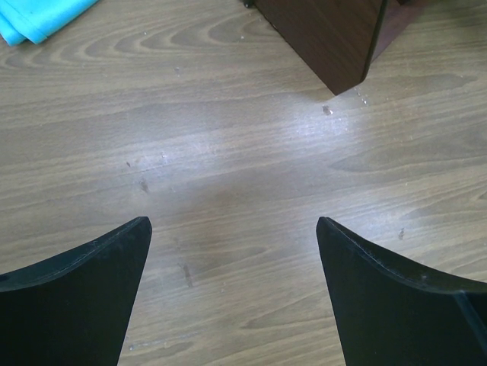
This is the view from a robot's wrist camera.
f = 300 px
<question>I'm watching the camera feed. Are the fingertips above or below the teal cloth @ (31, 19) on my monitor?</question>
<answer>below</answer>
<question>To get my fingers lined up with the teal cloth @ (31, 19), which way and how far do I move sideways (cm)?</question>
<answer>left: 17.0 centimeters</answer>
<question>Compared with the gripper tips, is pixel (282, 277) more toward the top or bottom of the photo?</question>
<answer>bottom</answer>
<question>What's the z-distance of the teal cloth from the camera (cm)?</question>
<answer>24.4 centimeters</answer>
